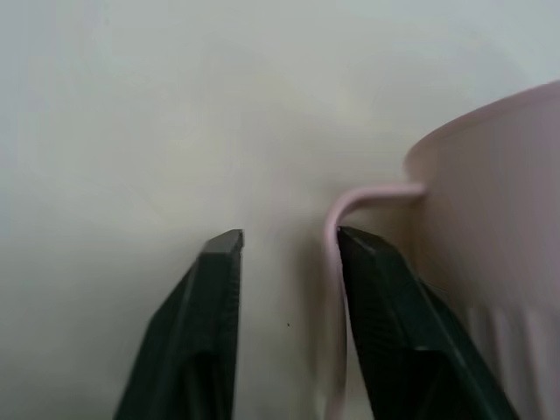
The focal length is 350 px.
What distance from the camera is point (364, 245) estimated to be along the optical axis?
78 millimetres

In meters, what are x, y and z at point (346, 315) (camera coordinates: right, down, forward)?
(0.019, 0.028, 0.091)

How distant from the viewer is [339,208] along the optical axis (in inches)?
3.81

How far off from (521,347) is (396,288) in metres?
0.03

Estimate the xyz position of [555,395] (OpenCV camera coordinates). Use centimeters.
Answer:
(5.2, 3.5, 6.3)

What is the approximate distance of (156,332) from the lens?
62mm

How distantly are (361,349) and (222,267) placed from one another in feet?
0.12

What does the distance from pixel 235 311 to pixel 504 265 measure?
2.32 inches

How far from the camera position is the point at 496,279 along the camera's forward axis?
0.07 meters

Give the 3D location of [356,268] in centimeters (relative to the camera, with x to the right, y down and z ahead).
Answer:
(1.9, 1.3, 7.9)

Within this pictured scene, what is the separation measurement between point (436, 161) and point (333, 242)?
0.03 metres

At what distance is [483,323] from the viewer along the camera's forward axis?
71mm

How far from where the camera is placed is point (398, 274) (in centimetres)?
7.0

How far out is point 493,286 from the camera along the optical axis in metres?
0.07

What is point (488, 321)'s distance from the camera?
71 millimetres

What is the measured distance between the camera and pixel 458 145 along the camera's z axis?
0.268 feet

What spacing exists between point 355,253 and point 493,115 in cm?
4.4
